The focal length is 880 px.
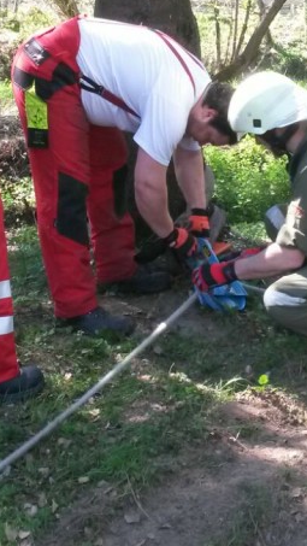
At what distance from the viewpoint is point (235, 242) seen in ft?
17.0

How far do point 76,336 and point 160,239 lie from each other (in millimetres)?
671

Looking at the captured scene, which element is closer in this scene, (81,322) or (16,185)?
(81,322)

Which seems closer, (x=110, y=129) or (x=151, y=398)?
(x=151, y=398)

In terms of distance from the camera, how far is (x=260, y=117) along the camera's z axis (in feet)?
12.0

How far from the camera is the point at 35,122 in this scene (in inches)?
156

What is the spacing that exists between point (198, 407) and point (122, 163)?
56.7 inches

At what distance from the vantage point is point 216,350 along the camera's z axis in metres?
4.14

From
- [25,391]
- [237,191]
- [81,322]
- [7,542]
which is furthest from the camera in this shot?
[237,191]

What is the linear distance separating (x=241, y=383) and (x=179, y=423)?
45 cm

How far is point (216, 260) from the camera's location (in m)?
4.21

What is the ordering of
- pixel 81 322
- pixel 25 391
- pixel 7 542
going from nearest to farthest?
1. pixel 7 542
2. pixel 25 391
3. pixel 81 322

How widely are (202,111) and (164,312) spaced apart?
1.14 meters

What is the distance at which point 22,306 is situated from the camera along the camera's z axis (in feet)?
15.1

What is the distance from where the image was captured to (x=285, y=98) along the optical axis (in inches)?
144

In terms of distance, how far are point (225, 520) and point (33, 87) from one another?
2.06 m

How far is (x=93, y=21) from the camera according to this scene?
155 inches

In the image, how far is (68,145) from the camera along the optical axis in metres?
3.99

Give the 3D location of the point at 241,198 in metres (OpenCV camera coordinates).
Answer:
(0.64, -0.54, 6.36)

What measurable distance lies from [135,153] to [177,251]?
94 centimetres

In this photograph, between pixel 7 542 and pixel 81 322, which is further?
pixel 81 322

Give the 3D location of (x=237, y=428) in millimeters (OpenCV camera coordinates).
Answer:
(327, 593, 3507)

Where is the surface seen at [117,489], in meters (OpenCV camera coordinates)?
(-0.12, 0.73, 3.13)
